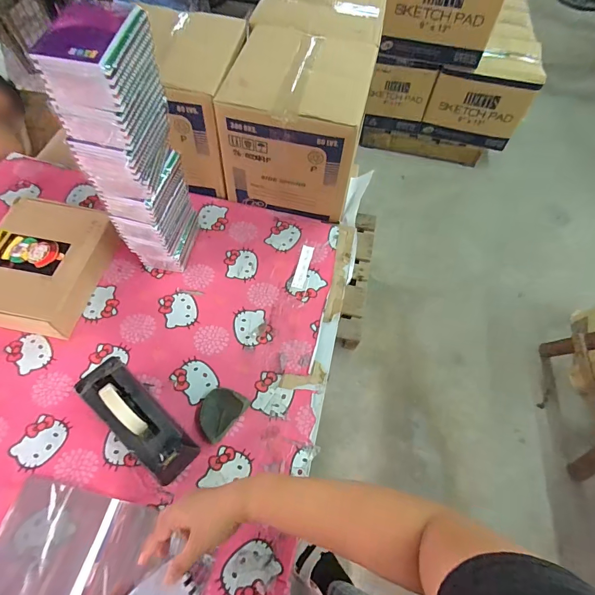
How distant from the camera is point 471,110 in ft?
5.782

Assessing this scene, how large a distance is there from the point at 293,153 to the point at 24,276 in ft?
1.861

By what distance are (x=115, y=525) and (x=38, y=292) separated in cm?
43.5

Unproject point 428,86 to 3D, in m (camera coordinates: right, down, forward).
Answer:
(0.606, -0.977, 1.717)

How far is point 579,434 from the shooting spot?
137.7 cm

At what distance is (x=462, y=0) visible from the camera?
142.5 cm

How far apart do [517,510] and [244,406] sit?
109.6 centimetres

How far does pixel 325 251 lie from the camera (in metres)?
0.849

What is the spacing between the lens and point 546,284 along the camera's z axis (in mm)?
1611

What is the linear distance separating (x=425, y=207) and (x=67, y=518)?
1841mm

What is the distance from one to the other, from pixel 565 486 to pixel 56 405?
155.2cm

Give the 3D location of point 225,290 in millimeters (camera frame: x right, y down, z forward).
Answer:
(-152, -15, 788)

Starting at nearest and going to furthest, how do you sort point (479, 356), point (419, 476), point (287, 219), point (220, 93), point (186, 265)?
1. point (220, 93)
2. point (186, 265)
3. point (287, 219)
4. point (419, 476)
5. point (479, 356)

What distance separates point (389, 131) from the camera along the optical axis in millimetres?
1919

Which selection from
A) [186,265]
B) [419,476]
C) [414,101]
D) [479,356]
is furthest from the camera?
[414,101]

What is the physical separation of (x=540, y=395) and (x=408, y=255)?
0.743 m

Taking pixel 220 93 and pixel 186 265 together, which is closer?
pixel 220 93

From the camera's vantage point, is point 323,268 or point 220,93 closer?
point 220,93

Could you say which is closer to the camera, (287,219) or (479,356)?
(287,219)

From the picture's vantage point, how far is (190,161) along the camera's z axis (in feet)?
2.762

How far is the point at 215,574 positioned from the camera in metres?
0.545

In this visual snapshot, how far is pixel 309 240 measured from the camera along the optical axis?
85.9 cm

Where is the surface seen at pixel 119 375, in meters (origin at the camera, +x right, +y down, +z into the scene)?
(-0.286, 0.125, 0.596)
